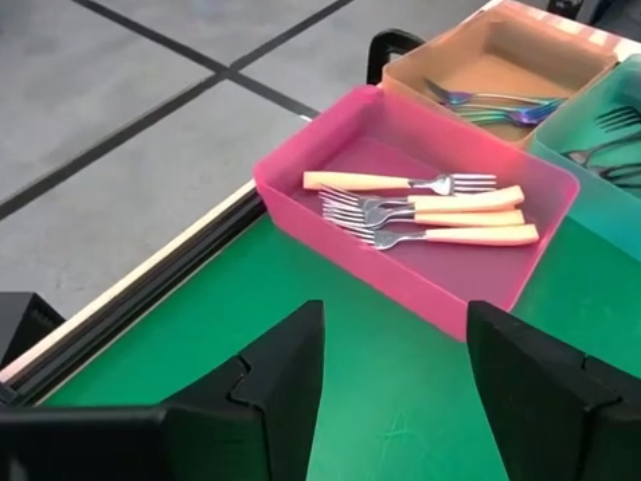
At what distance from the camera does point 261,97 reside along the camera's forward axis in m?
2.006

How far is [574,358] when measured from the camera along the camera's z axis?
7.0cm

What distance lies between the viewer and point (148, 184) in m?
1.702

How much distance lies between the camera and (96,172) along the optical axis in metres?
1.759

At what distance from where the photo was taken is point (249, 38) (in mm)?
2319

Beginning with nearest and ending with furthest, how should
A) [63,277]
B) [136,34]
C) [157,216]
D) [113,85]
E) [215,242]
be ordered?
[215,242], [63,277], [157,216], [113,85], [136,34]

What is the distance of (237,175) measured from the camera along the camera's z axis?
1706 millimetres

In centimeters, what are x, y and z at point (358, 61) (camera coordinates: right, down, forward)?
(19.0, -89.2, 216.0)

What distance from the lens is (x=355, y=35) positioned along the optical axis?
2.312 meters

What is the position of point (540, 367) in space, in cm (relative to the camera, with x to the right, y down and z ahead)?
(3.6, 2.1, 6.8)

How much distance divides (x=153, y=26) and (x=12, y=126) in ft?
3.020

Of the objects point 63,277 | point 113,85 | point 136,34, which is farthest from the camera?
point 136,34

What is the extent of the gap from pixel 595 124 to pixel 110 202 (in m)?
1.591

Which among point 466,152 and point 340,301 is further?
point 466,152

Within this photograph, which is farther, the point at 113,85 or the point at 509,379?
the point at 113,85

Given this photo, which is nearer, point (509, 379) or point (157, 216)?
point (509, 379)

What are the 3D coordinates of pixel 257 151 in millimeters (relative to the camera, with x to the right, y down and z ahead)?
(-250, -359, 1781)

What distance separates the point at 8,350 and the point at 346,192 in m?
0.586

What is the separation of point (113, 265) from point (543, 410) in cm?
158.5

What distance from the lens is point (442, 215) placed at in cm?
43.4

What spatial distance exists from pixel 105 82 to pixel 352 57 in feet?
3.884

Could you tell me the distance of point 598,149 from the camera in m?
0.490

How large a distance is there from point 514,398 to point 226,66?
232.1 cm
